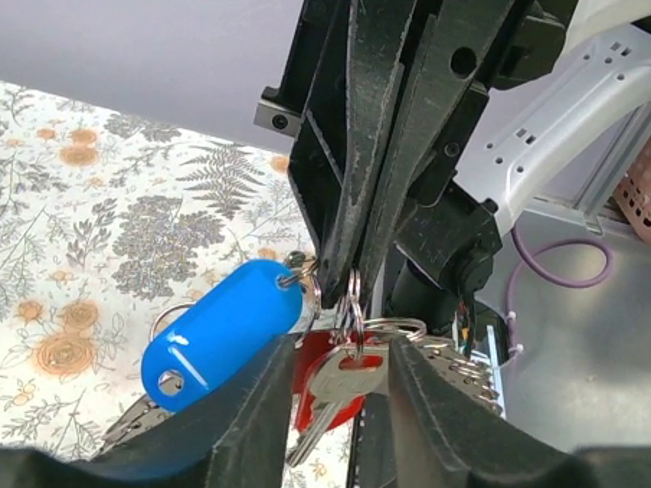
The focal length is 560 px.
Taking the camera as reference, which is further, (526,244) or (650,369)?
(526,244)

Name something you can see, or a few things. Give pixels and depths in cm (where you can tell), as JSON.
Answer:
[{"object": "silver key", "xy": [337, 393], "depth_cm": 16.9}, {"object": "blue tag", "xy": [219, 336], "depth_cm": 14.0}, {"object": "red tag", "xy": [304, 367]}]

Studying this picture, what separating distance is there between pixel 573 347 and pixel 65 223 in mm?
529

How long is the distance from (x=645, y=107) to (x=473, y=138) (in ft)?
0.712

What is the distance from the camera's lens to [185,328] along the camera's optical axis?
0.139 metres

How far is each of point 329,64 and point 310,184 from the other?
4.1 centimetres

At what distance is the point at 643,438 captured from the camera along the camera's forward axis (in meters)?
0.496

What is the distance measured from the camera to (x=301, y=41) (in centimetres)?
20.3

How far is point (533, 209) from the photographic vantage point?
2.517ft

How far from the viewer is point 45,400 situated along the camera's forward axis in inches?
16.12

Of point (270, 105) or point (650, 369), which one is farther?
point (650, 369)

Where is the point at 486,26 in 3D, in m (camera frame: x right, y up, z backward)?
(0.047, 0.064, -0.165)

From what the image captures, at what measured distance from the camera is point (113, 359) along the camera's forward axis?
1.471ft

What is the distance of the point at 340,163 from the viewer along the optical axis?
0.178 meters

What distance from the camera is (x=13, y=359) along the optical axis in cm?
43.1

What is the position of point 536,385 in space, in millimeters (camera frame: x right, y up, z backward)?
(202, -135, -519)

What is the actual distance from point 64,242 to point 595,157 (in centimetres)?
65.2

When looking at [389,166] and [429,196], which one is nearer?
[389,166]
